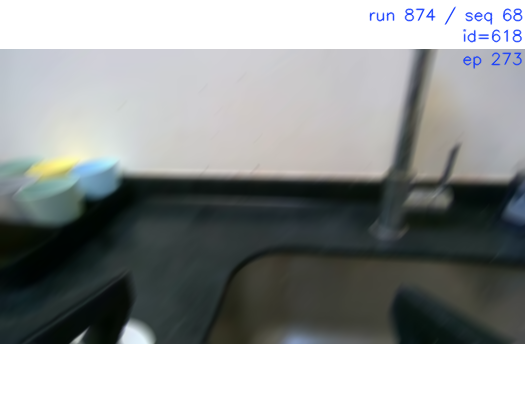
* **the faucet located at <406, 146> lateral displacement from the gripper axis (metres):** right by 0.189
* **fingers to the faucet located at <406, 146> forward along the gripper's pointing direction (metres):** 0.284
